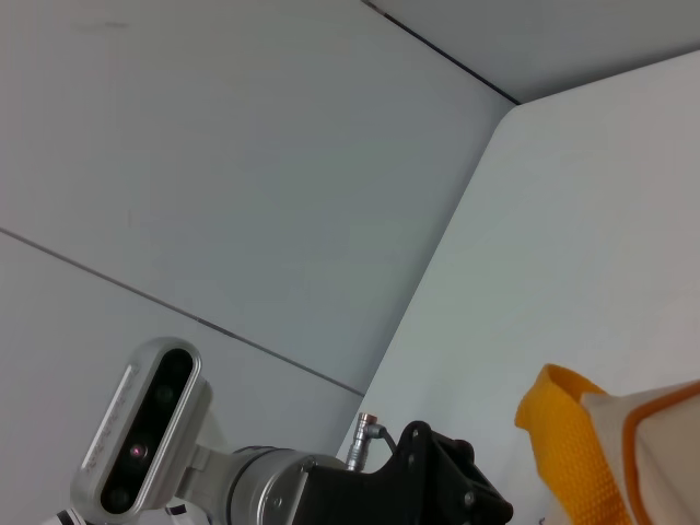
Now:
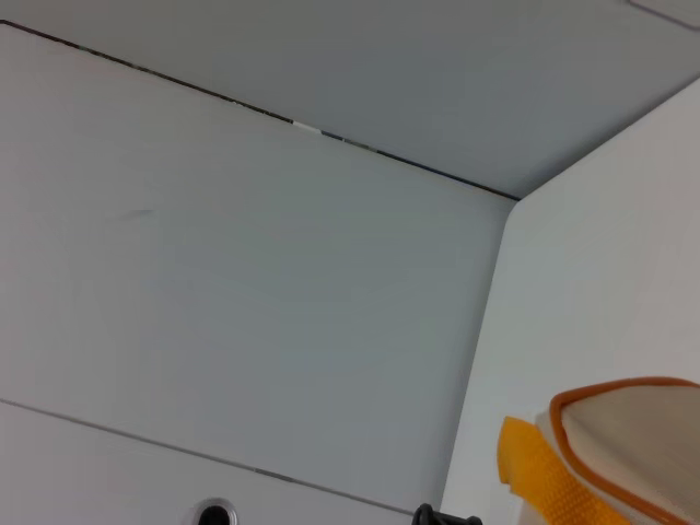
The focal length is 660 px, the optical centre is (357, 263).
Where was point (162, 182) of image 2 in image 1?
out of view
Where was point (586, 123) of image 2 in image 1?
[617, 44]
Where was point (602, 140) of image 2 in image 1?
[624, 66]
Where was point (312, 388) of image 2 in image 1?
[268, 252]
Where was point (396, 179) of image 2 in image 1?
[397, 51]
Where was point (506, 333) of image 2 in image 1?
[473, 238]
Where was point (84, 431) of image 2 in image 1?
[25, 249]
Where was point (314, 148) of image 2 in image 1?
out of view
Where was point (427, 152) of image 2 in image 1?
[437, 29]
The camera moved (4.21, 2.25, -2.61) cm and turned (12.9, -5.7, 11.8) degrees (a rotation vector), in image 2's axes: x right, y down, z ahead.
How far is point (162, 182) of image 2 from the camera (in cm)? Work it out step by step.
In image 1: out of view, so can't triangulate
Estimated depth ≈ 77.5 cm
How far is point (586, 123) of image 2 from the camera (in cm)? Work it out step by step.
In image 1: (617, 44)
Lens distortion: small
With the camera's turn undone = (617, 44) rotated by (-12.9, 5.7, -11.8) degrees = (643, 140)
Disparity in x = 643 - 586 = 57 px
Pixels from centre = 643 - 357 = 286 px
Depth = (focal length × move right - pixels from centre × move ahead) / disparity = (660 × 4.21 - 286 × (-2.61)) / 57 = (2778.6 - (-746.46)) / 57 = 3525.06 / 57 = 61.8 cm
